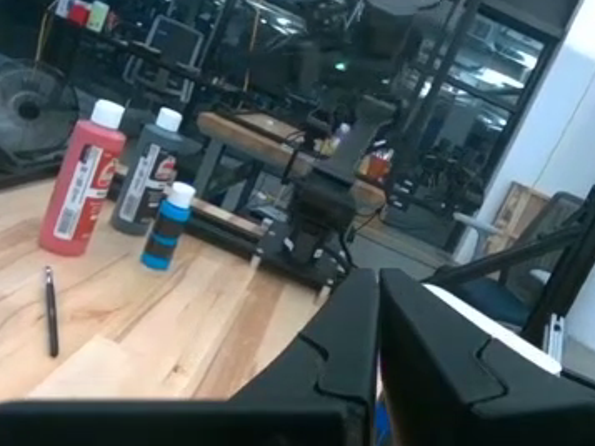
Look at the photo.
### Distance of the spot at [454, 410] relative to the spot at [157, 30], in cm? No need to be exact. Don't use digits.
Four hundred thirteen centimetres

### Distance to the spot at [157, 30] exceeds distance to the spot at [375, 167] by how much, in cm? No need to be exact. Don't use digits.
One hundred fifty-eight centimetres

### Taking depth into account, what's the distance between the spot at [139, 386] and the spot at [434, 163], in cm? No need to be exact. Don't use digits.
Two hundred twenty-eight centimetres

